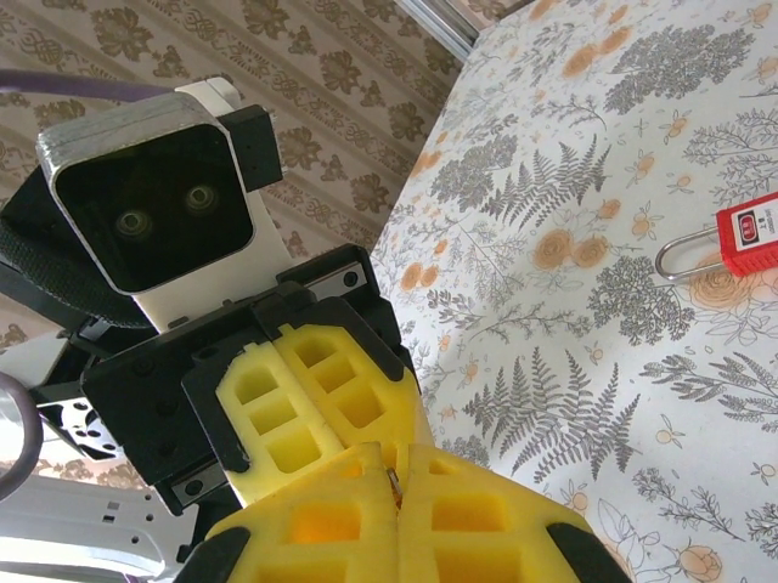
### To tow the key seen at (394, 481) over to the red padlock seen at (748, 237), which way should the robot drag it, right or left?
right

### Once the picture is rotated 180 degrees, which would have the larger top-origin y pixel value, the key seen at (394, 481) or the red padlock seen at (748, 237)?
the red padlock

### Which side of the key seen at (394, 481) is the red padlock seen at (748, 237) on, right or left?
right

